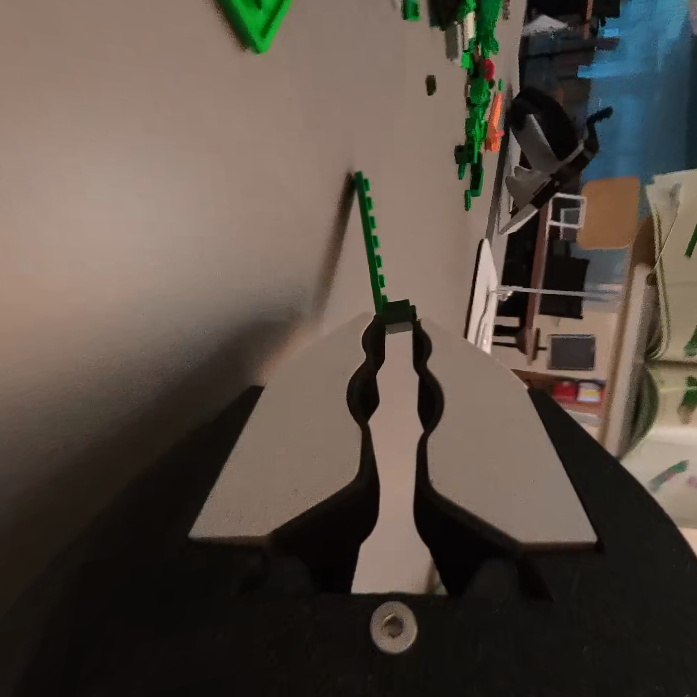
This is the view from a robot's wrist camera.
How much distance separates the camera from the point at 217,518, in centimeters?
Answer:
The point at 217,518 sits about 6.9 cm away.
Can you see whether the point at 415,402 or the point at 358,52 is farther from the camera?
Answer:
The point at 415,402 sits farther back.
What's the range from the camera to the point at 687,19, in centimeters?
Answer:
378.7 cm or so.
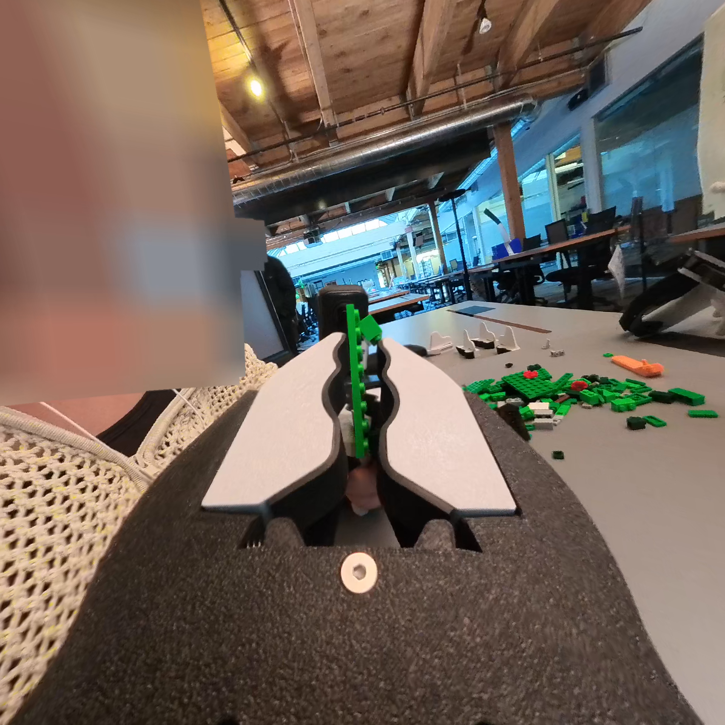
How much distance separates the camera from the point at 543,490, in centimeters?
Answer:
The point at 543,490 sits about 6.6 cm away.
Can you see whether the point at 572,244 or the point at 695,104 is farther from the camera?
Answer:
The point at 695,104 sits farther back.
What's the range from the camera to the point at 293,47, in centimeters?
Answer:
310.6 cm or so.
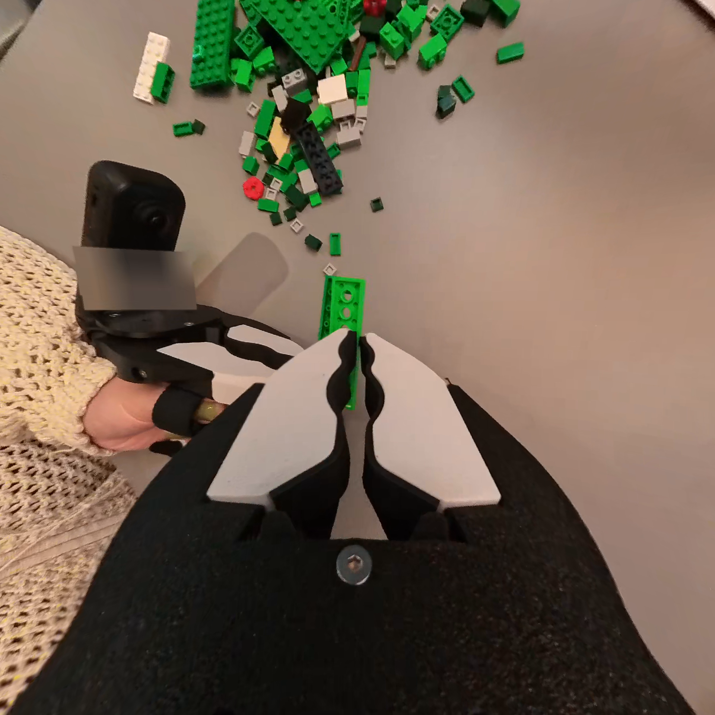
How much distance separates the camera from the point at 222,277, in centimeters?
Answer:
The point at 222,277 sits about 24.6 cm away.
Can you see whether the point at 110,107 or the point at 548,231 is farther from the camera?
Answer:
The point at 110,107 sits farther back.
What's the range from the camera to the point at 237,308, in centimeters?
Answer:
24.7 cm or so.
